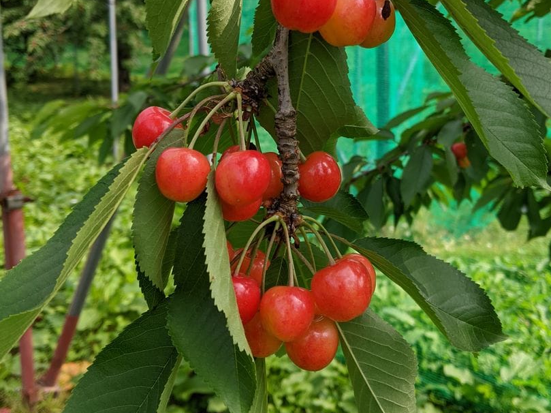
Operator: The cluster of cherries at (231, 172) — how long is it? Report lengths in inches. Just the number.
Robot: 2.6
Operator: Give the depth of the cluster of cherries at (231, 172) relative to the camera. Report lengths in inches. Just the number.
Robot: 11.5
